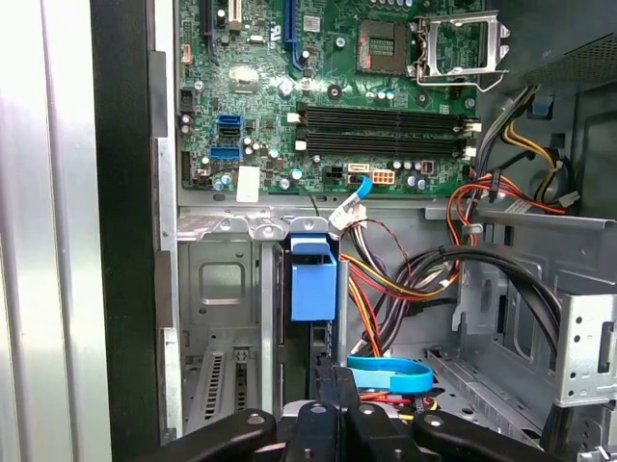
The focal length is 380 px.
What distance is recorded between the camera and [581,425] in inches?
8.83

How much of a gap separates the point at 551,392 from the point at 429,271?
0.11 m

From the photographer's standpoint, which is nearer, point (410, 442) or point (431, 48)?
point (410, 442)

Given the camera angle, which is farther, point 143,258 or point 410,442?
point 143,258

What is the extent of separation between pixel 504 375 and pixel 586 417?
7.4cm

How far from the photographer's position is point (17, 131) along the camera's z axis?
13.3 centimetres

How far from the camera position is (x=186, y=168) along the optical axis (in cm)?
29.1

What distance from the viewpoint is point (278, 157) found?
0.30 m

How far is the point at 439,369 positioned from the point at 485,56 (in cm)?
26.3

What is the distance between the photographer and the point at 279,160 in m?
0.30

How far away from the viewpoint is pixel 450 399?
283mm

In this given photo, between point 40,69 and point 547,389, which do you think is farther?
point 547,389

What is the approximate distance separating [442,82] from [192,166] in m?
0.21

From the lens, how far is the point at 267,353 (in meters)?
0.18

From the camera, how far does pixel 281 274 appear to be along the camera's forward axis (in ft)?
0.58

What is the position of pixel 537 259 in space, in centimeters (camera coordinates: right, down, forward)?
(15.8, 1.6, 26.1)

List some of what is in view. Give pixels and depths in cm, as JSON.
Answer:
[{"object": "blue-railed silver disk", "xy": [313, 283], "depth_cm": 17.4}]

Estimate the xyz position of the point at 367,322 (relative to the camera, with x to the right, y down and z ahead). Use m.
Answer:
(0.042, 0.061, 0.268)
